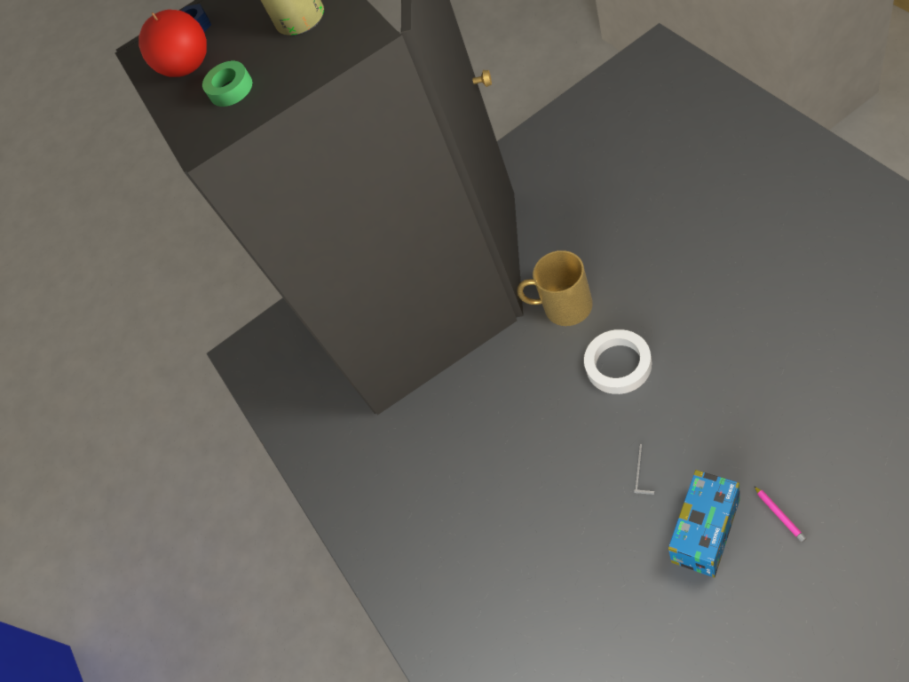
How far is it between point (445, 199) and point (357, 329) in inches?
9.90

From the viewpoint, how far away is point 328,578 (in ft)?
7.482

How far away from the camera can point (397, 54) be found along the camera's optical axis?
107.6 cm

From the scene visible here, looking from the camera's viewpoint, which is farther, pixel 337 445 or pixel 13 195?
pixel 13 195

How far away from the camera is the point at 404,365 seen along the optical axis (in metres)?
1.517

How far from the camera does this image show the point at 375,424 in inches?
61.77

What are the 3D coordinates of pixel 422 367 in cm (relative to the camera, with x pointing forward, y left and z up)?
(154.7, 5.6, -4.5)

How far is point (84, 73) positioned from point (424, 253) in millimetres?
2980

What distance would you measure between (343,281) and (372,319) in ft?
0.359

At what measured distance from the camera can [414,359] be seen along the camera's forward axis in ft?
4.988

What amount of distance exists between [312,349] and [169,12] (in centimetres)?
73.7

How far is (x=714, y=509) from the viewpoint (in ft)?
4.141

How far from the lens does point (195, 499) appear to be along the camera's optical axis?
2.511 metres

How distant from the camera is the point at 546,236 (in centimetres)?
167.7

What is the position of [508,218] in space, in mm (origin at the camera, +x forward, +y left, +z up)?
(1607, -97, 220)

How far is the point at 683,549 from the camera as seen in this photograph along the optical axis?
4.087ft

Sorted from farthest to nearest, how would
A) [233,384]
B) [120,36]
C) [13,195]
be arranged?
1. [120,36]
2. [13,195]
3. [233,384]

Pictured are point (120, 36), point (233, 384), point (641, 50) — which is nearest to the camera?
point (233, 384)

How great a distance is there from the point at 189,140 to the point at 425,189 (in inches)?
13.21

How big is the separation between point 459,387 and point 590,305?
271 mm

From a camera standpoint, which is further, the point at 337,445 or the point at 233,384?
the point at 233,384

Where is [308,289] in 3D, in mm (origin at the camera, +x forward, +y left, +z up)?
(1274, 209, 73)

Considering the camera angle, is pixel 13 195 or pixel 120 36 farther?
pixel 120 36
